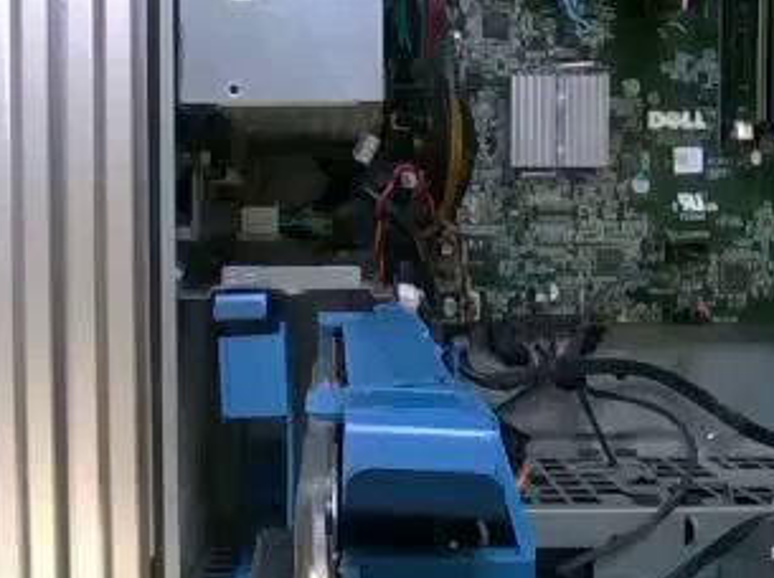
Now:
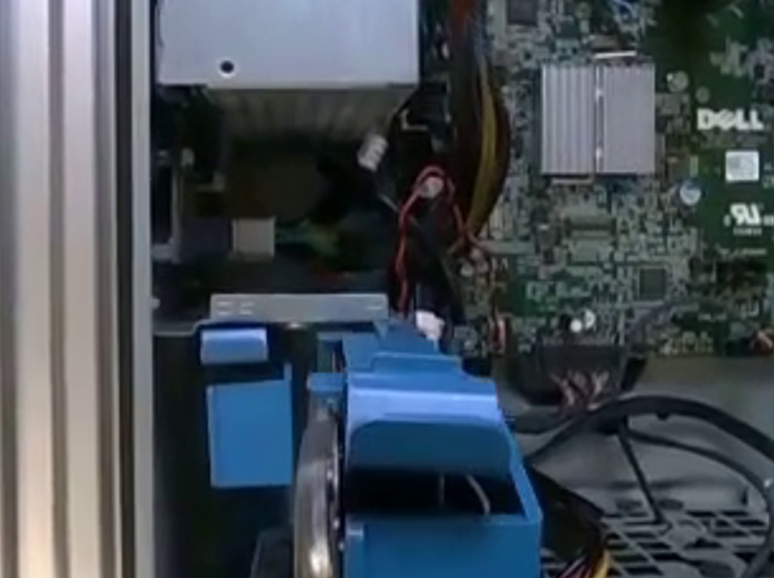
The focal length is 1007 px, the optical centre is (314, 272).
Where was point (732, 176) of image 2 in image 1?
[679, 169]
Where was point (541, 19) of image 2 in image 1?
[512, 33]
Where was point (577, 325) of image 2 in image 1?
[542, 297]
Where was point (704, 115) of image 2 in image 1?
[654, 116]
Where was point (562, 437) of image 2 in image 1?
[528, 392]
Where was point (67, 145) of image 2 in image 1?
[109, 144]
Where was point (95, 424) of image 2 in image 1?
[133, 381]
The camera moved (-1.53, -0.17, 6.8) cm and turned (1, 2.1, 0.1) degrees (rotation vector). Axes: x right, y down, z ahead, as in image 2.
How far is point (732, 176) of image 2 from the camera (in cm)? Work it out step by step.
Same point in image 1: (679, 169)
Lens distortion: small
Without the rotation = (679, 169) rotated by (-1, -2.1, -0.1) degrees = (637, 187)
Shift in x = 637 - 732 = -95 px
Pixels from centre = 637 - 314 = 323 px
Depth = (focal length · move right - pixels from centre · move ahead) / shift = (1007 · (-1.53) - 323 · 6.8) / (-95) = (-1540.71 - 2196.4) / (-95) = -3737.11 / (-95) = 39.3 cm
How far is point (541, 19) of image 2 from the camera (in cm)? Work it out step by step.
Same point in image 1: (512, 33)
Lens distortion: small
Without the rotation = (512, 33) rotated by (-1, -2.1, -0.1) degrees = (473, 53)
Shift in x = 473 - 541 = -68 px
Pixels from centre = 473 - 314 = 159 px
Depth = (focal length · move right - pixels from centre · move ahead) / shift = (1007 · (-1.53) - 159 · 6.8) / (-68) = (-1540.71 - 1081.2) / (-68) = -2621.91 / (-68) = 38.6 cm
